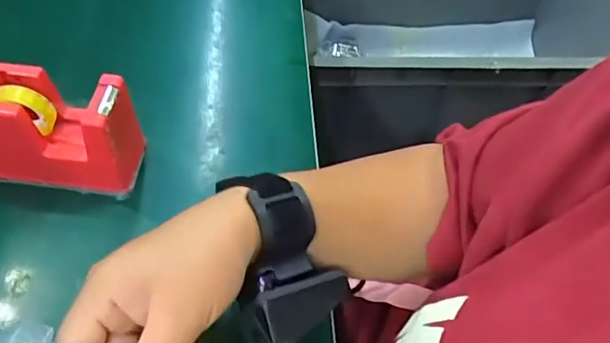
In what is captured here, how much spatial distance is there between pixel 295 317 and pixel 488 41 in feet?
3.088

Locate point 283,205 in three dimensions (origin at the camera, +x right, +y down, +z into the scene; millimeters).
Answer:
(-12, 18, 269)

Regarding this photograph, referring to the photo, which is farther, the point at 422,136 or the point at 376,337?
the point at 422,136

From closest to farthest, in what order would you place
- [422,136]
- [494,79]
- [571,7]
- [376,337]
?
[376,337] → [494,79] → [422,136] → [571,7]

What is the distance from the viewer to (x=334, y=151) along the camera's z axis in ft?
2.429

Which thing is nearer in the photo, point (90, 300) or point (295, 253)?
point (90, 300)

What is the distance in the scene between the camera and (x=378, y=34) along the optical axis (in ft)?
3.323

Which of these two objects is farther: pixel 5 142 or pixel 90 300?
pixel 5 142

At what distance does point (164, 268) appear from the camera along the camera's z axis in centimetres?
23.5

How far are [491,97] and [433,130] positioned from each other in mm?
84

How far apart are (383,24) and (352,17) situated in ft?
0.204

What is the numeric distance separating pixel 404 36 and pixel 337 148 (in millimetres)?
411

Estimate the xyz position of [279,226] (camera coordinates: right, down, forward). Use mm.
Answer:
(-14, 28, 267)

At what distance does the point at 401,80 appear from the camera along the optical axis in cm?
63.3

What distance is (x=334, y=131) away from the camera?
712 millimetres

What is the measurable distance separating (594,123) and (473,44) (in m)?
0.927

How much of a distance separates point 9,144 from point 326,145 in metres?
0.453

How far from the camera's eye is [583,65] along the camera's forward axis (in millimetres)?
625

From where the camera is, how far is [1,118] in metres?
0.321

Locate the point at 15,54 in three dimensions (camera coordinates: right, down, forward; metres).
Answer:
(-0.471, -0.190, 0.807)

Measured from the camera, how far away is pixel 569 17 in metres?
0.957

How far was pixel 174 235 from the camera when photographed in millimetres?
249

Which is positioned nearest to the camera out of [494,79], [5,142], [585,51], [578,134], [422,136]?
[578,134]
